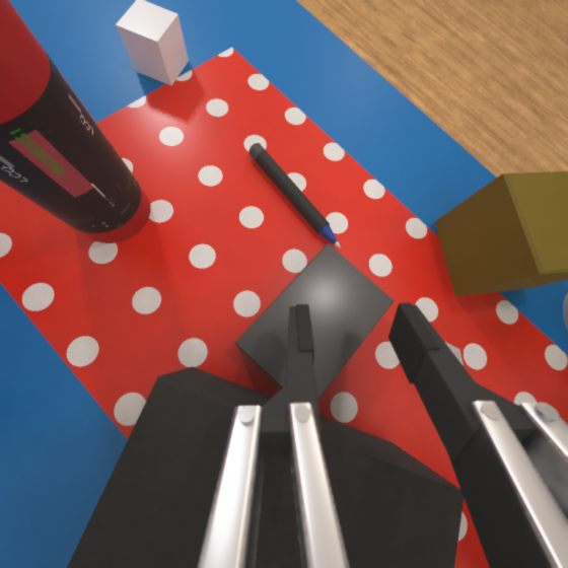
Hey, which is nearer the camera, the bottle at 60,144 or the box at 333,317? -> The bottle.
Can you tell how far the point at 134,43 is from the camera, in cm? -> Around 17.8 cm.
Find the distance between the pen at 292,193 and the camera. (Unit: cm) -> Around 17.6 cm.
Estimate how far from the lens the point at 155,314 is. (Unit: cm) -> Around 15.6 cm.
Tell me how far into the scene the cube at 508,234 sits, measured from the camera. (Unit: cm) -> Around 14.0 cm.
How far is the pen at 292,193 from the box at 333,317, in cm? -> Around 9.1 cm.
